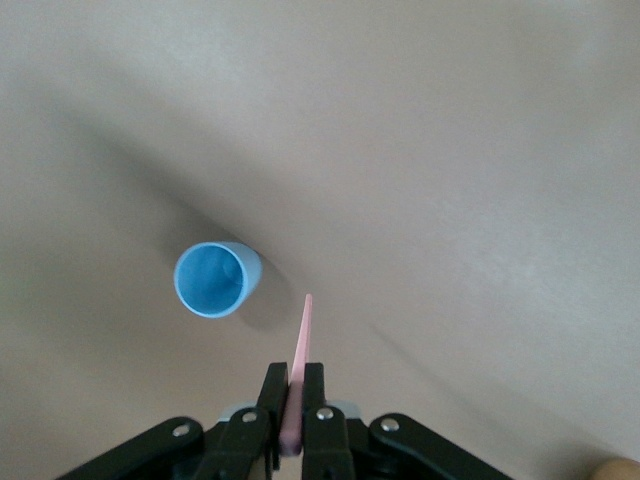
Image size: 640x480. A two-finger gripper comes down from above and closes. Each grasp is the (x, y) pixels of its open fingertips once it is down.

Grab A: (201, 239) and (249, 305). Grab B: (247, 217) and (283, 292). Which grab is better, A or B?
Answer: A

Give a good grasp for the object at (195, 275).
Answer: [[203, 239], [237, 312]]

